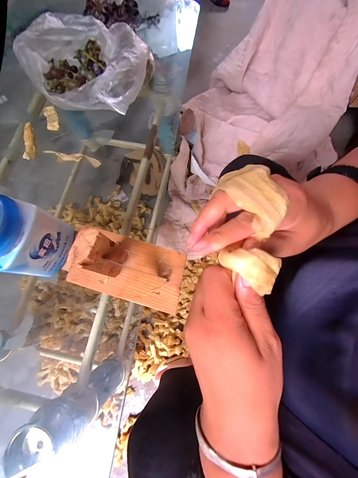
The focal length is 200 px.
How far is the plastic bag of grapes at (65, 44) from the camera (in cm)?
37.6
